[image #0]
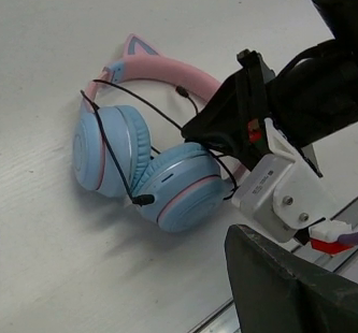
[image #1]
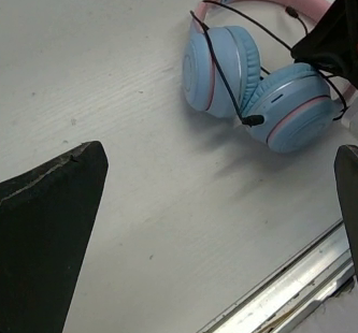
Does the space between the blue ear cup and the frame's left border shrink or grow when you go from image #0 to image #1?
grow
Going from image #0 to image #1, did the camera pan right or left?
left
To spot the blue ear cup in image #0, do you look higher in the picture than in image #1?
no
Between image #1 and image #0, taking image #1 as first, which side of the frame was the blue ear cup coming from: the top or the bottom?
the top
